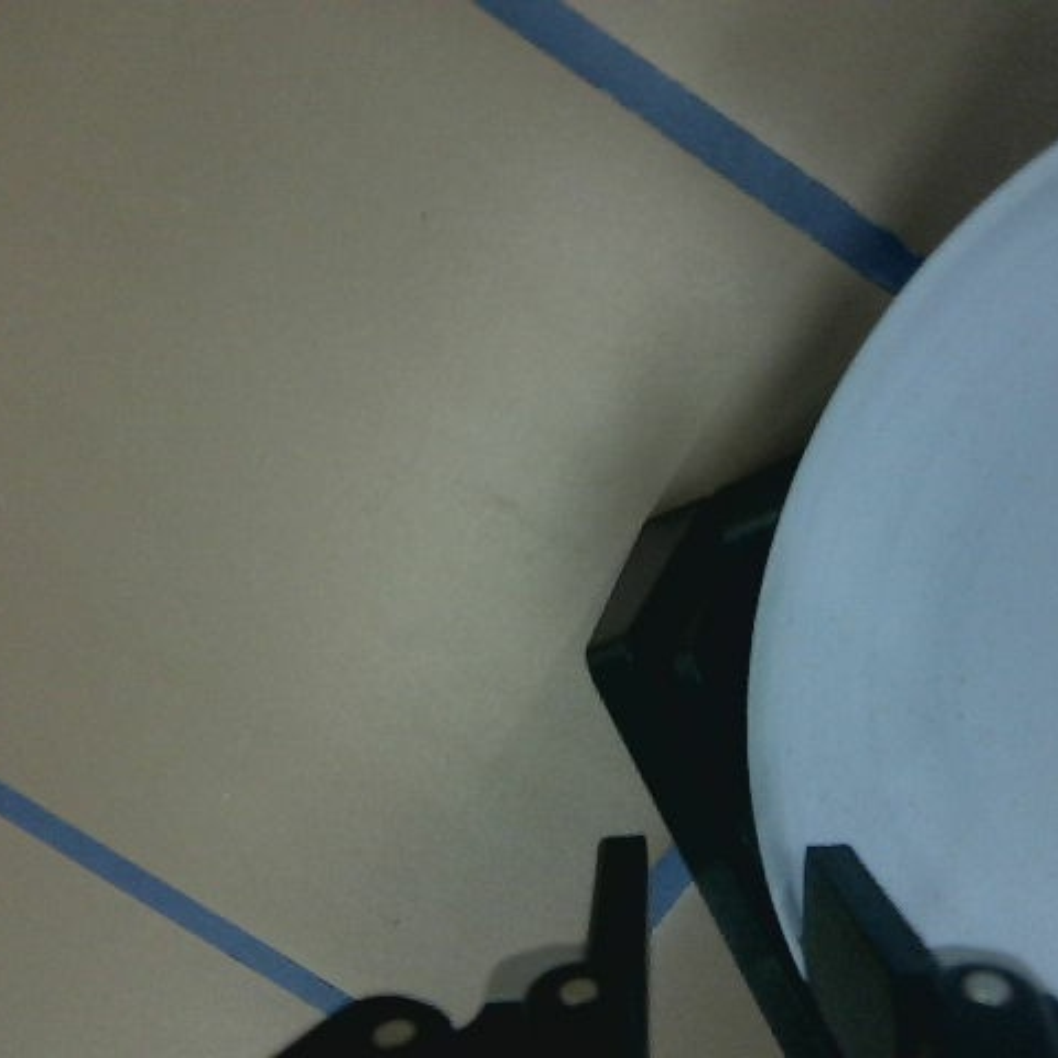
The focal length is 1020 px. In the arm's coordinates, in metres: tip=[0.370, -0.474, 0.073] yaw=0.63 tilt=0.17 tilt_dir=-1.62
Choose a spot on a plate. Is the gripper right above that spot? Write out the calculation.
Plate: at (1052, 640)
Spot straight below the gripper: (729, 894)
Offset right in the image ≈ 0.059 m
Offset up in the image ≈ 0.028 m
Image right, in the arm's axes = (cos(yaw), sin(yaw)) = (cos(0.63), sin(0.63)) = (0.808, 0.589)
Image up, in the arm's axes = (-sin(yaw), cos(yaw)) = (-0.589, 0.808)
Move = offset right · image right + offset up · image up = 0.059 · (0.808, 0.589) + 0.028 · (-0.589, 0.808) = (0.031, 0.057) m
Target = tip + move = (0.370, -0.474) + (0.031, 0.057) = (0.401, -0.417) m
Length of the move = √(0.031² + 0.057²) = 0.065 m
Lined up (within 0.02 m)? 0.065 ≥ 0.02, so no
